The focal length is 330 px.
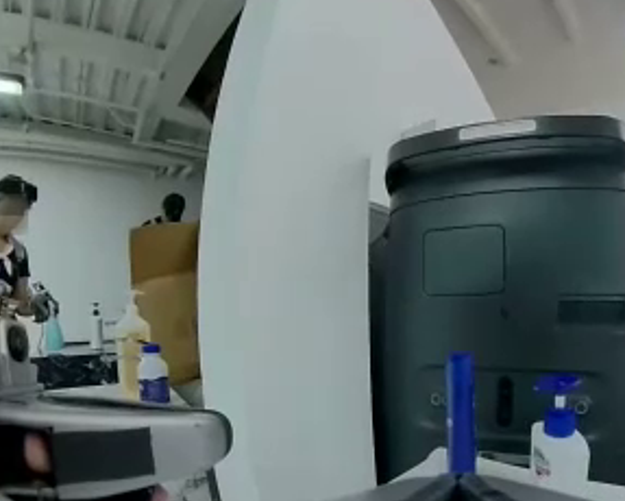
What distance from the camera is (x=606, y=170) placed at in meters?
0.403

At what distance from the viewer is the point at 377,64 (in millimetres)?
704

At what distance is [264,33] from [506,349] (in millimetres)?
677

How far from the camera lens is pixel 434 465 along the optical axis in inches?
14.05

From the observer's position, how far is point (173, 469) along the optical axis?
0.138m

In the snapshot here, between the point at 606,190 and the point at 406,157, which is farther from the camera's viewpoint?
the point at 406,157

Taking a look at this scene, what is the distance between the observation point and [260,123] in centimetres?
53.0

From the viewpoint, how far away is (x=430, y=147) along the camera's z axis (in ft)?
1.825

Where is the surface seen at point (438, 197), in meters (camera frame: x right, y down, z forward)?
(0.226, -0.106, 0.590)

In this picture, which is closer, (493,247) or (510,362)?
(510,362)

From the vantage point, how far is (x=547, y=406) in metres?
0.388

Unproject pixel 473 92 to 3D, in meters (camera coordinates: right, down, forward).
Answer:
(1.400, -1.593, 2.847)

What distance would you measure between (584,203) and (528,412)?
373mm

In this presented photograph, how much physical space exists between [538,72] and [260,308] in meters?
6.666

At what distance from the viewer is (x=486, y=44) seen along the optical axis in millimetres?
4881

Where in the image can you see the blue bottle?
(460,406)

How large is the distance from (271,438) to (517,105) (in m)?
6.528

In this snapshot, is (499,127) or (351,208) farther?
(351,208)
